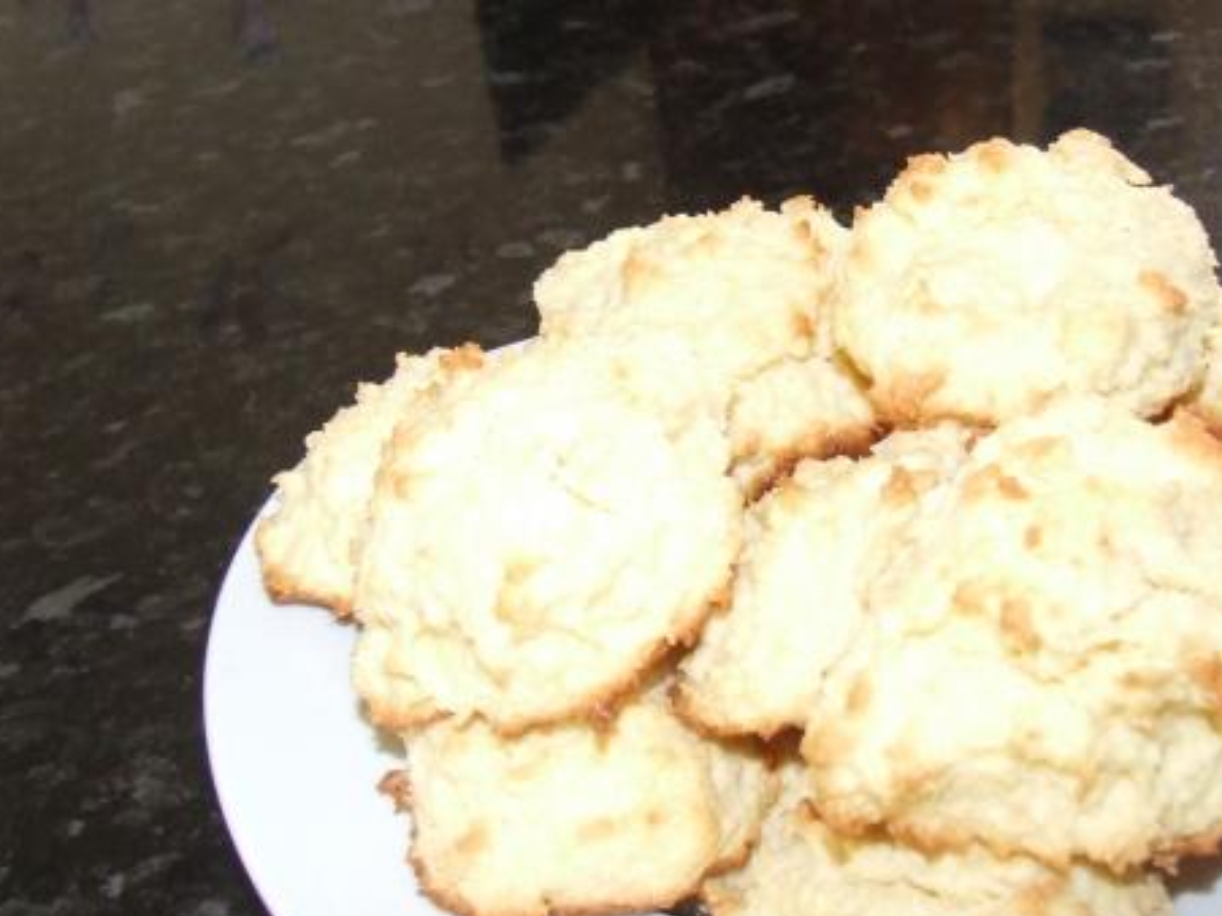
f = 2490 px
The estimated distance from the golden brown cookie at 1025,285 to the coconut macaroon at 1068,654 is 8.1 cm.
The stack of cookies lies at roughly 37.7 cm from the camera.
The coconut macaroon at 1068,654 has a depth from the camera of 36.6 cm.
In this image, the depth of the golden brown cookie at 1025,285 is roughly 41.9 cm.
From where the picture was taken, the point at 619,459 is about 39.7 cm away.
